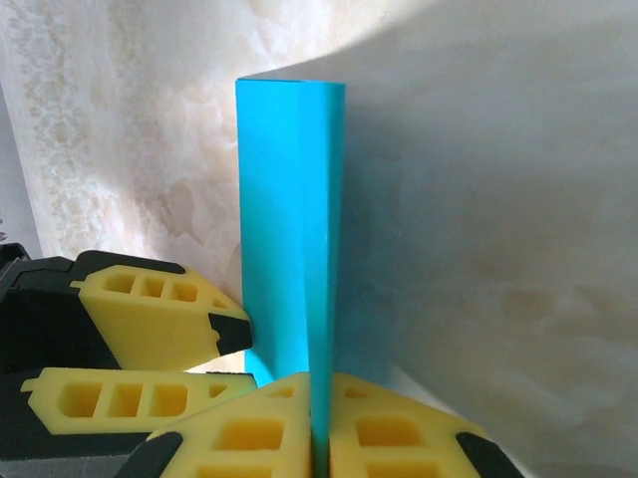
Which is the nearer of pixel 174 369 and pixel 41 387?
pixel 41 387

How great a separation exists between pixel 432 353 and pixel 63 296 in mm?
121

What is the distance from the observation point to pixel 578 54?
0.06 m

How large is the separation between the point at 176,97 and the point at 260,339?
104mm

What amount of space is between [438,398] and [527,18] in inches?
3.22

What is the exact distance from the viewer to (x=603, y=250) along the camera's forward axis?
6.4 cm

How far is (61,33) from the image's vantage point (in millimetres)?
261

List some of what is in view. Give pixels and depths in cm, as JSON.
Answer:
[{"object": "paper", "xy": [289, 219], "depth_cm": 11.0}]

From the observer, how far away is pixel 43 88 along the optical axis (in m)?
0.34

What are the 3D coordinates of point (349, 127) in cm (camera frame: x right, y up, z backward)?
(0.7, 2.9, -9.7)

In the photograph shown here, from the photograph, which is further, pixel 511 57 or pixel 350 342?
pixel 350 342

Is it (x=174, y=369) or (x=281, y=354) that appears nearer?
(x=281, y=354)

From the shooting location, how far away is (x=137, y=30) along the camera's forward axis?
0.17m

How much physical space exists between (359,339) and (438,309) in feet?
0.10

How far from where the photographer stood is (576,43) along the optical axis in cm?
6.0

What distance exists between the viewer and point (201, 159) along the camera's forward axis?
0.16m

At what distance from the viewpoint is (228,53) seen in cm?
12.7

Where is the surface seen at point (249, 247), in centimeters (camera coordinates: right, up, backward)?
(-2.5, -0.1, -13.9)
